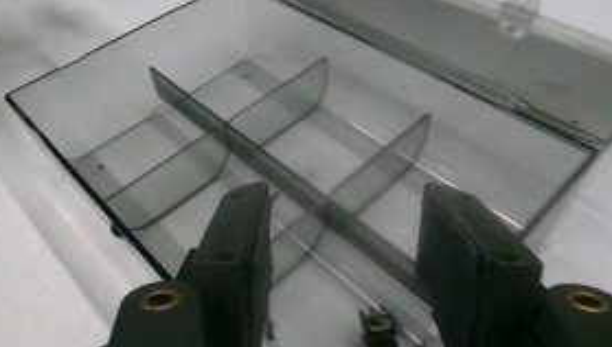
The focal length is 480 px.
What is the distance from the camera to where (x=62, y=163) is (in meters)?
0.16

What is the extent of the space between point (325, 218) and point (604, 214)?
110 millimetres

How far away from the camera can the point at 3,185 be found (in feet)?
0.72

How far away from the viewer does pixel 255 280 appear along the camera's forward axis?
0.08 m

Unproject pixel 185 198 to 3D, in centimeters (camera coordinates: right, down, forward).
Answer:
(-5.2, 1.1, 20.4)

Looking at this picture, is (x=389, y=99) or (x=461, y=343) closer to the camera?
(x=461, y=343)

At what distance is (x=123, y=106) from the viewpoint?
9.04 inches

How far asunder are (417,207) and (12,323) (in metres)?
0.16

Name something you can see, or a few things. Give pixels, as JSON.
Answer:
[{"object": "clear organizer box", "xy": [284, 165]}]

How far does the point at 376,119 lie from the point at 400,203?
0.05m

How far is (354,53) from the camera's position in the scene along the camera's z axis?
0.21m

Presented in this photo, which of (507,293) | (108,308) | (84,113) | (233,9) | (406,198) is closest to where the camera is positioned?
(507,293)

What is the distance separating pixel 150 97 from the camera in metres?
0.24

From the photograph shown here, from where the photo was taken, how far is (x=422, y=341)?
15.6 centimetres

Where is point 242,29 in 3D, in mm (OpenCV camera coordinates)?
(-33, -75, 256)

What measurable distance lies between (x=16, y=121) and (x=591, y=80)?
29.3 cm

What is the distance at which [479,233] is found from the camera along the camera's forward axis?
3.19 inches

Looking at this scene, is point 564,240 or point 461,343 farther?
point 564,240
